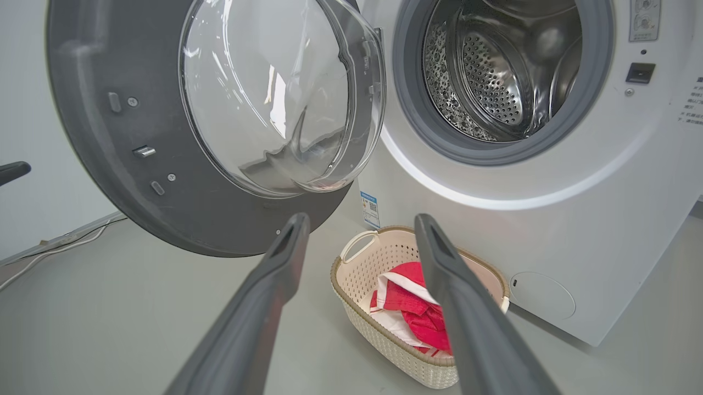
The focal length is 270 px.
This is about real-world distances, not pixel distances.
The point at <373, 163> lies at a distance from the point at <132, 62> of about 49.3 cm.
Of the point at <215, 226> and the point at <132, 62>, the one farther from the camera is the point at <215, 226>.
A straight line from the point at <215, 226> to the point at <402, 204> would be 43.3 cm long.
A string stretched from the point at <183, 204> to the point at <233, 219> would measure 6.0 cm.
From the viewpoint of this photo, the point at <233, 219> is 30.9 cm away.
